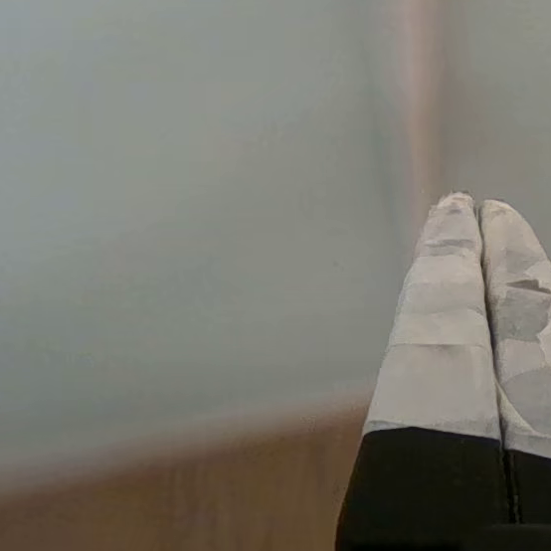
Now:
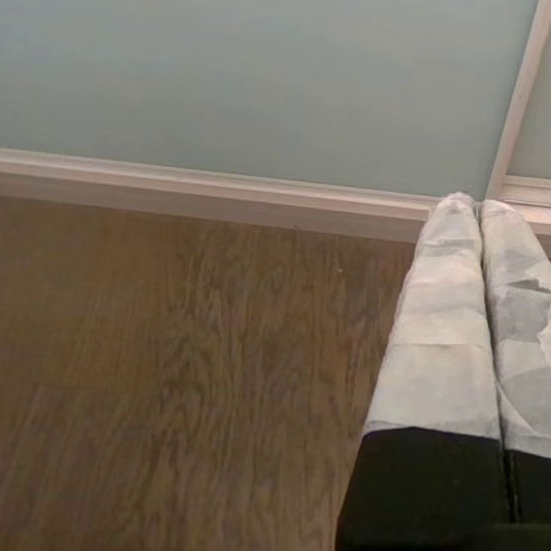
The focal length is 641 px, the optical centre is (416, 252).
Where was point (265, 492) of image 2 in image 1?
out of view
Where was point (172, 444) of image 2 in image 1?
out of view
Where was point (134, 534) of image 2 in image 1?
out of view
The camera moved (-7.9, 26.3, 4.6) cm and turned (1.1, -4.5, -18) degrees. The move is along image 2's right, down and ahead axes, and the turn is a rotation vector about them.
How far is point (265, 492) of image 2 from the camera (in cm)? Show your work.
In image 1: out of view, so can't triangulate
Depth by eye ≈ 66.7 cm
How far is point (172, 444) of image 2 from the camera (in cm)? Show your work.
In image 1: out of view, so can't triangulate
Depth by eye ≈ 68.2 cm
